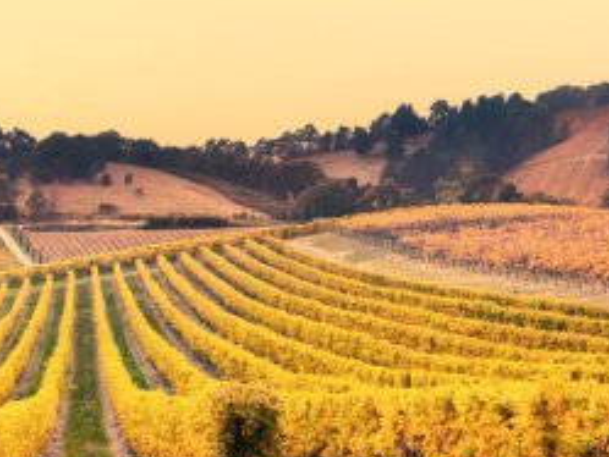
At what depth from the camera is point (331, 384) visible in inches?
2252

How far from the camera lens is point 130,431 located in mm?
50948

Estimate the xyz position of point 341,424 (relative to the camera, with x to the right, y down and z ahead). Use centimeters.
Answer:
(135, 691, 3815)

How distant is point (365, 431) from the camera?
3695 cm

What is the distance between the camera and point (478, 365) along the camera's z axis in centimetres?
7219

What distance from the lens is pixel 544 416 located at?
2586 centimetres

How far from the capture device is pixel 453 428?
3100cm

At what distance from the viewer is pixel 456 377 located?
63.4 meters

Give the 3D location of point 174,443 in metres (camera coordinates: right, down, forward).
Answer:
(-4.21, 7.10, 36.00)

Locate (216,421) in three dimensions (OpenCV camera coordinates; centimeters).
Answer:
(-199, 446, 2510)

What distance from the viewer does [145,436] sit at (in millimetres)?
44134

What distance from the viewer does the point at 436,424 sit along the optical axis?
32129 mm
